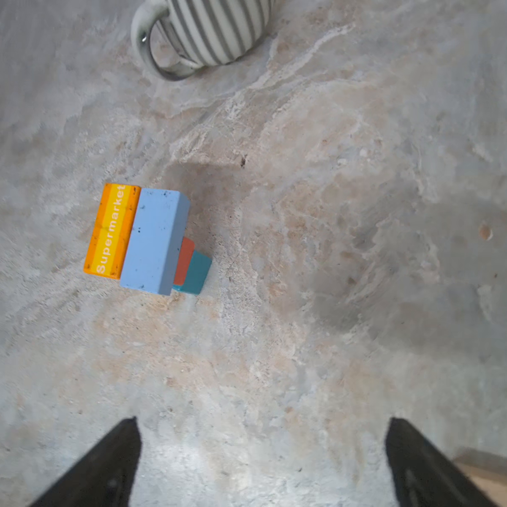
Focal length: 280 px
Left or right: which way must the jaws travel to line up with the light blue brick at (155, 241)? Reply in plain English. Left, that's it.
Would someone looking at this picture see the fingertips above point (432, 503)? Yes.
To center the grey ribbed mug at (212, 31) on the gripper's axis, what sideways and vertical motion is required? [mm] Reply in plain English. Aligning the claw with the grey ribbed mug at (212, 31) in the gripper frame takes 32 mm to the left and 142 mm up.
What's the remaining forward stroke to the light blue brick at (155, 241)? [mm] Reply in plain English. That'd be 102 mm.
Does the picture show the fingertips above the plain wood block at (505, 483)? Yes.
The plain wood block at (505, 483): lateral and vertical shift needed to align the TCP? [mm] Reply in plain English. Just 134 mm to the right and 75 mm down.
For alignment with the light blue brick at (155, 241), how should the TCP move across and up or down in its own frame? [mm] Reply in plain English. Aligning the claw with the light blue brick at (155, 241) in the end effector's frame takes 62 mm to the left and 26 mm up.
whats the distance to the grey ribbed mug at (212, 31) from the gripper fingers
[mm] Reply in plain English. Roughly 244 mm.
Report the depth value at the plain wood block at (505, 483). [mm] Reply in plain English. That's 153 mm.
